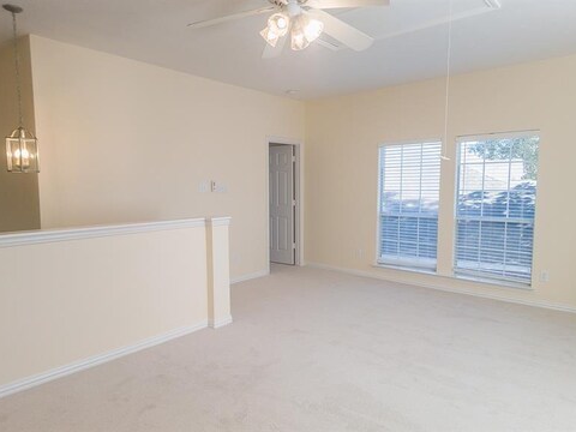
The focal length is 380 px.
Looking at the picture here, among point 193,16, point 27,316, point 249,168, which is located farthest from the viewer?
point 249,168

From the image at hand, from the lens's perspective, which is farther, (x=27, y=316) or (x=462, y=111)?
(x=462, y=111)

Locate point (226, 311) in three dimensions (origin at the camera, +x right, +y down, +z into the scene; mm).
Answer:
(-595, 916, 3598)

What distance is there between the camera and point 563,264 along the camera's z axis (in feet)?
13.3

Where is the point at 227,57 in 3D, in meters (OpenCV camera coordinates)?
(-0.62, -1.63, 3.84)

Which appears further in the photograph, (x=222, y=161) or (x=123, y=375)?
(x=222, y=161)

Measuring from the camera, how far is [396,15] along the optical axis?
293 cm

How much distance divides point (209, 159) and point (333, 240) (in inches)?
92.0

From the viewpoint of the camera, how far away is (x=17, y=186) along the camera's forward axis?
11.9 ft

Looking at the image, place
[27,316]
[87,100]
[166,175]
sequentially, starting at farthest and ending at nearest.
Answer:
[166,175] > [87,100] > [27,316]

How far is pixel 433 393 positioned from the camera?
241 cm

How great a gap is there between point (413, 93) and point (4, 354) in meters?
4.95

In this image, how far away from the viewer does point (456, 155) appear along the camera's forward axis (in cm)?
465

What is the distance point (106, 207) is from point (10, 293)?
157 centimetres

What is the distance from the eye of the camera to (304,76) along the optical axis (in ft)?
14.9

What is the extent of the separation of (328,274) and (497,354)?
2.89 metres

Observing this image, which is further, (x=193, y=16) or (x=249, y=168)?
(x=249, y=168)

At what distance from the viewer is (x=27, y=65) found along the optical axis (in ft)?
10.8

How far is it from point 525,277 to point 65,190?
495 cm

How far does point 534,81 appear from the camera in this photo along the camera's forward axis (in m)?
4.07

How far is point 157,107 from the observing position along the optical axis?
4.20 meters

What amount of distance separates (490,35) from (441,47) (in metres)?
0.43

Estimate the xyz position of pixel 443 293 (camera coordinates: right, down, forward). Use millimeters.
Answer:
(1916, 955, 4679)
